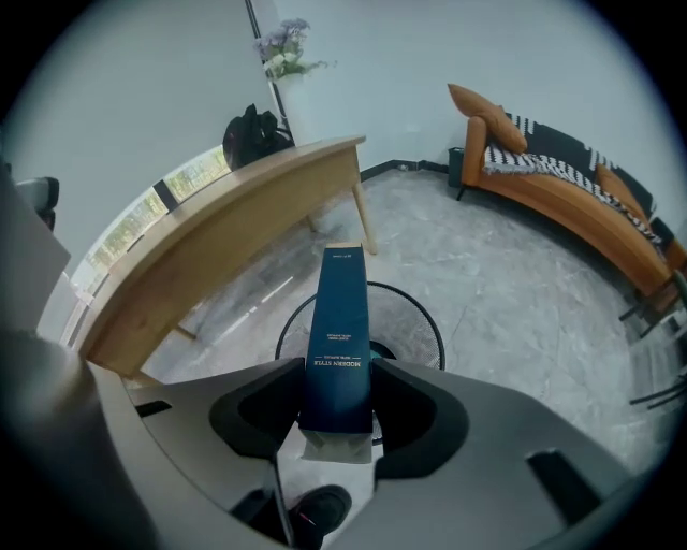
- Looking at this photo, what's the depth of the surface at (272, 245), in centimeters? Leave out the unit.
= 94.5
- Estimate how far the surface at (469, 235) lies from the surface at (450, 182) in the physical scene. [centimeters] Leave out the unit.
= 74.3
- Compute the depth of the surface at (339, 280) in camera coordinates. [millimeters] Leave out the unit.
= 130
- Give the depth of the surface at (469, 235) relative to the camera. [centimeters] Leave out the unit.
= 68.0
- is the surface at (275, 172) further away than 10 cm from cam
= Yes.
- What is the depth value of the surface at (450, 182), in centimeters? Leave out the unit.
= 106.3
